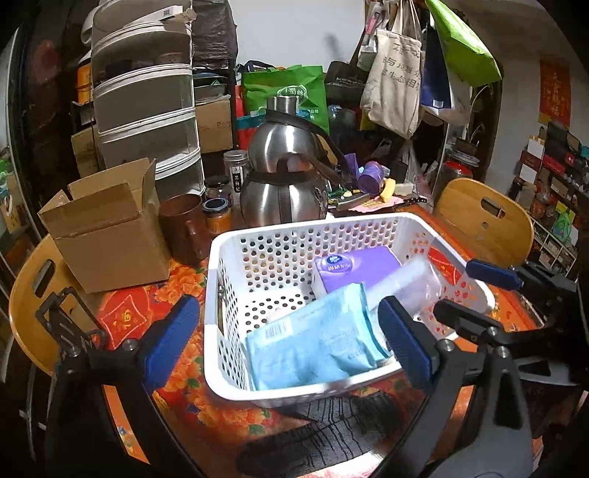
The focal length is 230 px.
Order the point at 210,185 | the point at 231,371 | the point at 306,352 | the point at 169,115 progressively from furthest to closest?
1. the point at 210,185
2. the point at 169,115
3. the point at 306,352
4. the point at 231,371

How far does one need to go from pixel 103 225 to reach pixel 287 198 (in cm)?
30.0

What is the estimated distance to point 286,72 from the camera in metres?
0.80

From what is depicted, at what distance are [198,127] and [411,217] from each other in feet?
2.56

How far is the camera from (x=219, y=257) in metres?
0.25

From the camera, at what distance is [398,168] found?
24.96 inches

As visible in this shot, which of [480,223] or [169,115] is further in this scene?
[480,223]

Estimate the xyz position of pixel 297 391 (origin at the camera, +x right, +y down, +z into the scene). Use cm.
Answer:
(0.7, 10.7, 12.8)

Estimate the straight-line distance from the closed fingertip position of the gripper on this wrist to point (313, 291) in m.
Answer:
0.22

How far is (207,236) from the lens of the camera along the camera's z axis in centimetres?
42.3

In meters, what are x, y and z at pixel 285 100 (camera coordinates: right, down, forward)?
(-0.004, -0.212, 0.317)

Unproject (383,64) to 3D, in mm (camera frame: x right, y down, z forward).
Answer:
(334, -595, 577)

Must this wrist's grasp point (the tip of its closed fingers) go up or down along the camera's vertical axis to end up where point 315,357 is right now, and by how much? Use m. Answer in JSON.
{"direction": "down", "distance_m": 0.084}

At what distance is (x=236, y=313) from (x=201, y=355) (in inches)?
3.19

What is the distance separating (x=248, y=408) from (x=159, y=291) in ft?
0.83

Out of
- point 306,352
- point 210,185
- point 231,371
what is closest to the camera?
point 231,371

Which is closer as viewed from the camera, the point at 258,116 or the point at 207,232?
the point at 207,232

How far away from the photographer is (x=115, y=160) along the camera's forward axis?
1.113 feet

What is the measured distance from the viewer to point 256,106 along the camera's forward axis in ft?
2.92

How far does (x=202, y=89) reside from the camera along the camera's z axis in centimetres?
65.3

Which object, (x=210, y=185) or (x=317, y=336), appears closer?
(x=317, y=336)

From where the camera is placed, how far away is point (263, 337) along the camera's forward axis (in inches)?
9.09

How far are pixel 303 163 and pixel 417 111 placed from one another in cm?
60.9

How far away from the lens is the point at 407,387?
0.21 meters

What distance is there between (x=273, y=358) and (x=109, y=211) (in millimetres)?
296

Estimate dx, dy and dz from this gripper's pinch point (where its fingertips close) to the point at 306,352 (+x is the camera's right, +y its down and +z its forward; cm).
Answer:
(1.8, 8.1, 6.9)

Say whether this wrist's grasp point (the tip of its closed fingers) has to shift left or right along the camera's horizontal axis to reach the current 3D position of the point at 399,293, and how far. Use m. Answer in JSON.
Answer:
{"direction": "right", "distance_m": 0.118}
